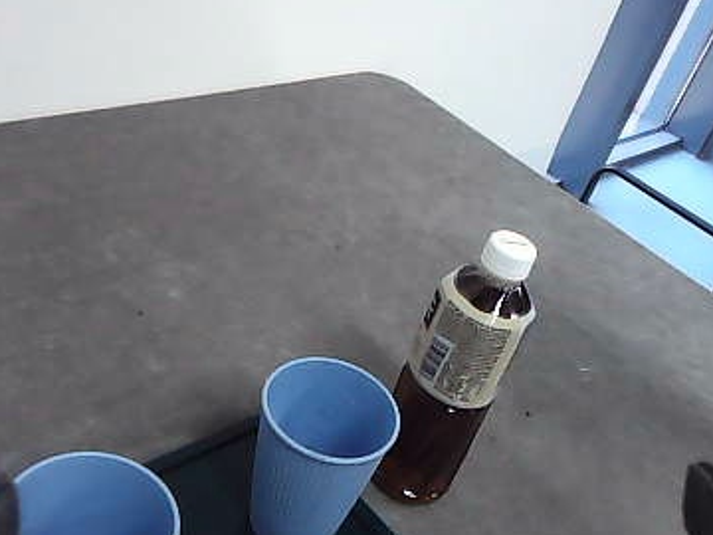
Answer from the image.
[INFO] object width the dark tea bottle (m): 0.062
